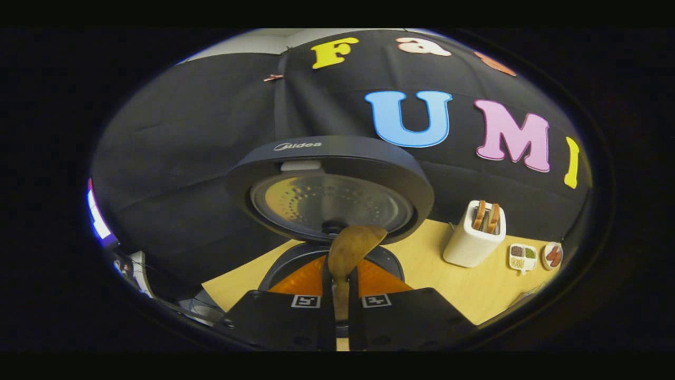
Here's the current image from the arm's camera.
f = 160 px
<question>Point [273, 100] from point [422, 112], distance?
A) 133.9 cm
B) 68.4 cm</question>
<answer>B)</answer>
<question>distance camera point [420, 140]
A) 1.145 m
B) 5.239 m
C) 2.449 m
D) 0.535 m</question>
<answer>D)</answer>
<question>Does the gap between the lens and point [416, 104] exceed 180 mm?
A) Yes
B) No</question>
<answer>A)</answer>
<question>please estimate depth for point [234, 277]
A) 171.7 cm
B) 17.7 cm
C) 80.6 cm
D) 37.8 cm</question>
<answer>D)</answer>
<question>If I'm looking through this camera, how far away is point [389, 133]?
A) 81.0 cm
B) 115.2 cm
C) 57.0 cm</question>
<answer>C)</answer>
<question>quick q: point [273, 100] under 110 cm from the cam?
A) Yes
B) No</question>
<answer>A)</answer>
